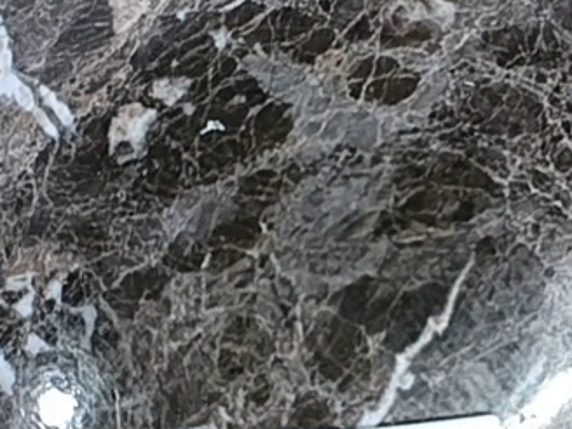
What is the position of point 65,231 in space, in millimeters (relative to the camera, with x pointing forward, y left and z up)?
(155, 60, -4)

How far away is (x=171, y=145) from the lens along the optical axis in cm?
15.8

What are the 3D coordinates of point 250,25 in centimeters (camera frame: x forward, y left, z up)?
(16.1, 1.0, 5.3)

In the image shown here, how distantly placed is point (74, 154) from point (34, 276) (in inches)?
1.37

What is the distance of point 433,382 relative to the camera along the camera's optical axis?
153 mm

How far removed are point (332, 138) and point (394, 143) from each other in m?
0.017

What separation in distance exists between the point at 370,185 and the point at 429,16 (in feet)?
0.175

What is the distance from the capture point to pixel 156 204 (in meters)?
0.156

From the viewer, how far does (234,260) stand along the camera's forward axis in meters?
0.155

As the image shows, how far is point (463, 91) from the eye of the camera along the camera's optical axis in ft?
0.529

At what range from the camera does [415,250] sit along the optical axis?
0.157 m

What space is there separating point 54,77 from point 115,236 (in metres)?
0.049

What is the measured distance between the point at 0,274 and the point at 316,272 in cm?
8.7

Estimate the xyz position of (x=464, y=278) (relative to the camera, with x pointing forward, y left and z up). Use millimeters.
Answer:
(156, -48, -17)

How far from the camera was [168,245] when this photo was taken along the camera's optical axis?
15.5 centimetres

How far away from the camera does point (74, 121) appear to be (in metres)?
0.158

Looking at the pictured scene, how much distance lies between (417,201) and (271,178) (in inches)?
1.56

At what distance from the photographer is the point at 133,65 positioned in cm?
16.0
